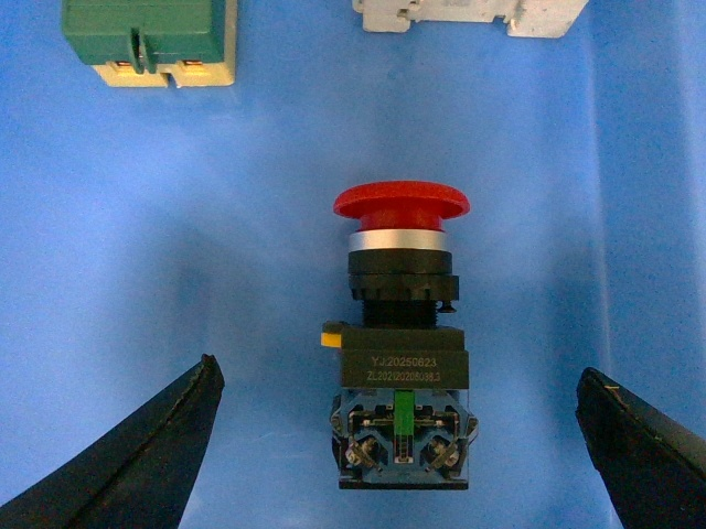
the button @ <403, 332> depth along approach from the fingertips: 0.8 centimetres
